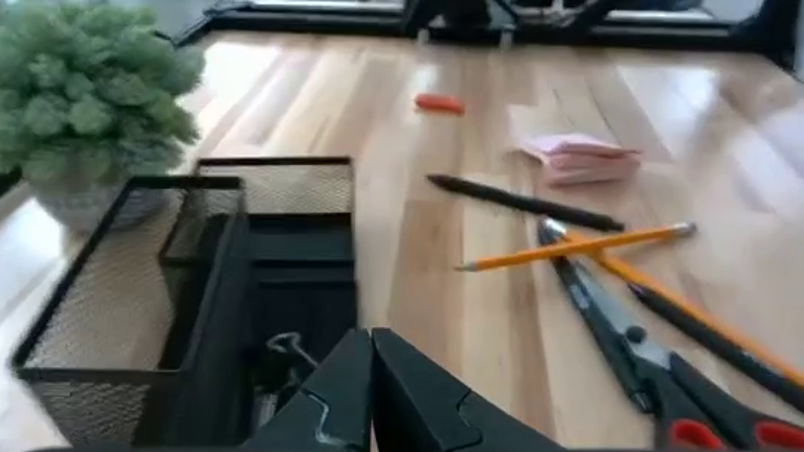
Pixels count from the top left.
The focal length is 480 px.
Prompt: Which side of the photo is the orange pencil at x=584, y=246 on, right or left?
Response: right

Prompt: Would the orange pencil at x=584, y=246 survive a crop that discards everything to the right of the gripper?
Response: no

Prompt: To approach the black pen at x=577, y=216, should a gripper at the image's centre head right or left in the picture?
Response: right

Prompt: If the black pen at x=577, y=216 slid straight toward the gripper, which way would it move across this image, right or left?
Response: left

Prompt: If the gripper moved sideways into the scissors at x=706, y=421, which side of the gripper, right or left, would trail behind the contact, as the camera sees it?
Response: left

